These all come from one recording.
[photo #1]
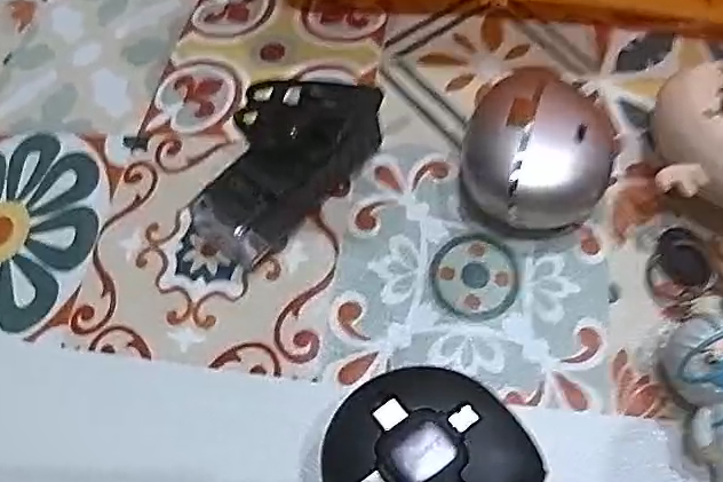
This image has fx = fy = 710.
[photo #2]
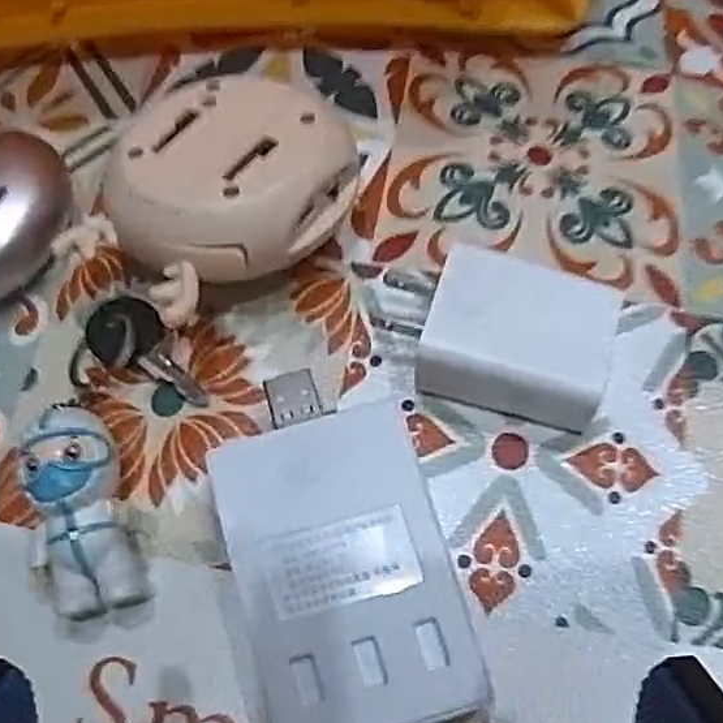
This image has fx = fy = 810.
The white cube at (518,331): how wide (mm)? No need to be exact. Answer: Approximately 46 mm.
